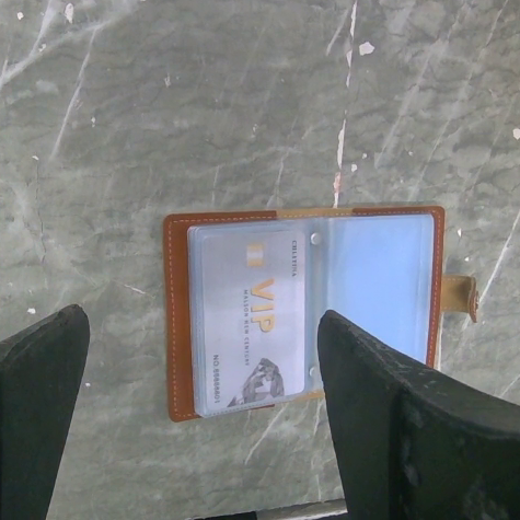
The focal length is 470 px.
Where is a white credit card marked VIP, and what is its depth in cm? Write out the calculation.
Pixel: (252, 263)
Endpoints: (252, 232), (253, 402)
Apparent size = sqrt((253 - 252)^2 + (402 - 232)^2) = 170 px
Real size ≈ 8.6 cm
Distance = focal length * real size / apparent size = 470 * 8.6 / 170 = 23.8 cm
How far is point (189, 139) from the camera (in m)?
0.223
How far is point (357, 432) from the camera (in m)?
0.106
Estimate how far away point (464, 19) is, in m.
0.255
